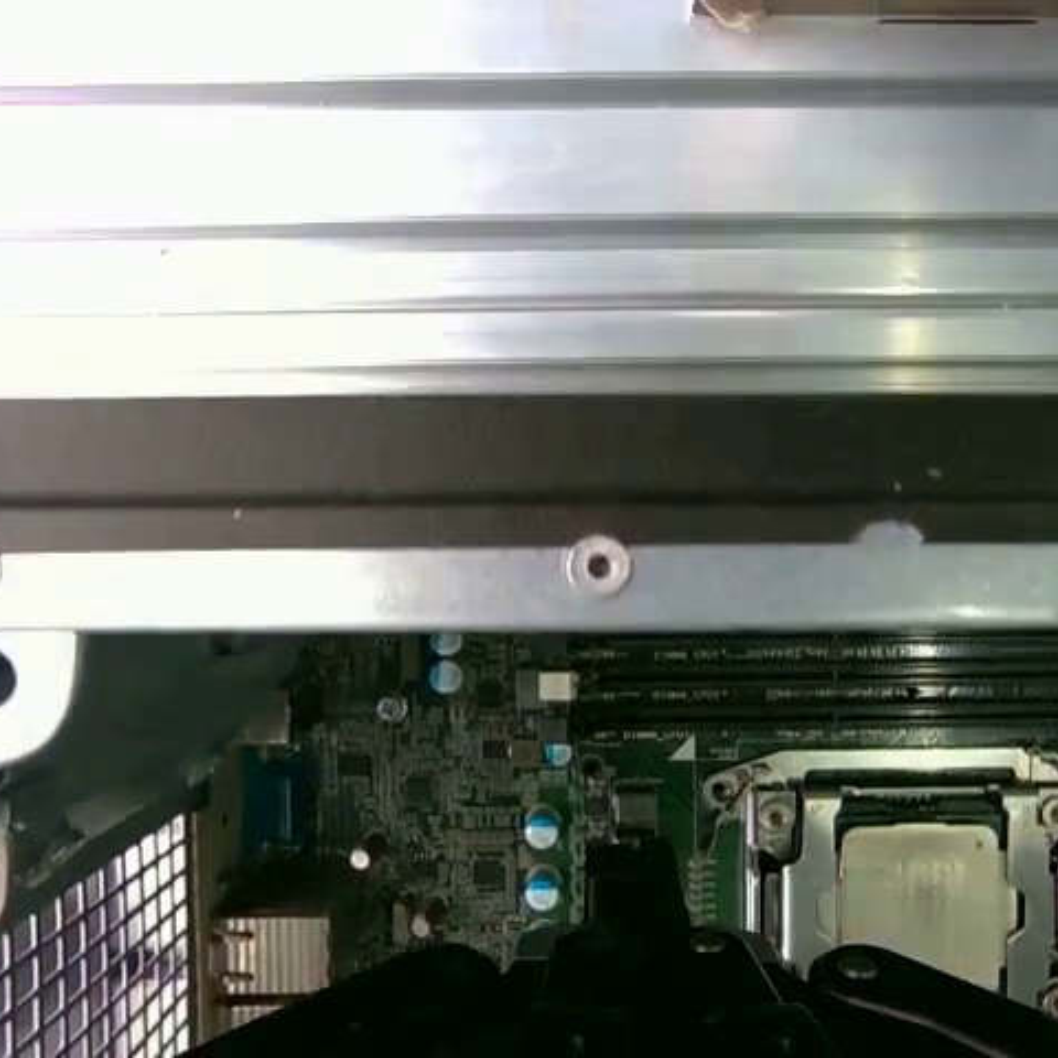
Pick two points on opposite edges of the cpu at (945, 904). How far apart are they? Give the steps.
Actual span ~ 4.3 cm
Edge pixels: (835, 898), (1012, 908)
Span in pixels = sqrt((1012 - 835)**2 + (908 - 898)**2) = 177 px
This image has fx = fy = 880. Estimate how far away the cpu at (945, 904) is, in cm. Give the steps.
Depth = focal length * actual span / span in pixels = 880 * 4.3 / 177 = 21.4 cm
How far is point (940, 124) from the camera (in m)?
0.245
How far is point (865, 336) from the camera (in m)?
0.250
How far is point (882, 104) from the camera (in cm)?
24.4
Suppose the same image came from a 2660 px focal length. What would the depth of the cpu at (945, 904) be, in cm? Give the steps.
Depth = focal length * actual span / span in pixels = 2660 * 4.3 / 177 = 64.6 cm
